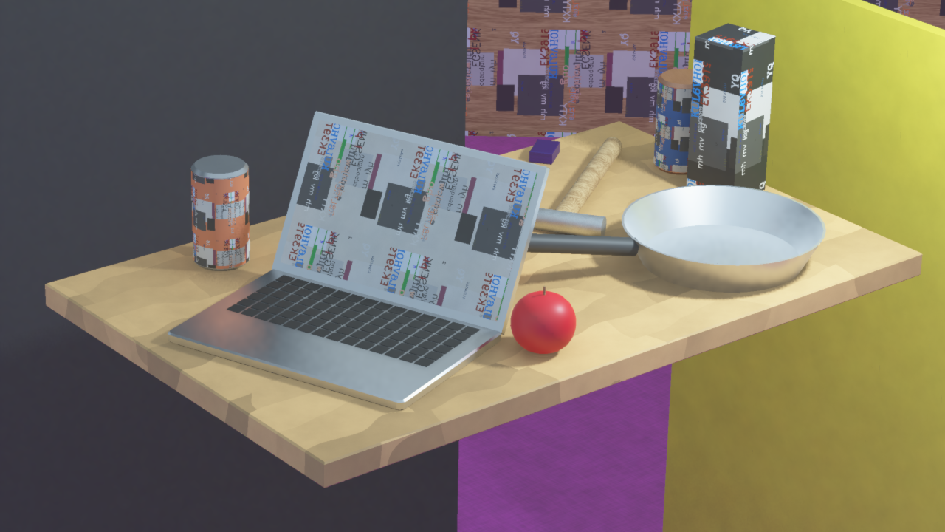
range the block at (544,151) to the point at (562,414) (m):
1.45
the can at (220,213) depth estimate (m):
3.11
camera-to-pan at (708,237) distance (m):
3.26
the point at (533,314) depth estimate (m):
2.93
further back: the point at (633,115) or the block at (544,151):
point at (633,115)
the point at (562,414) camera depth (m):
4.85
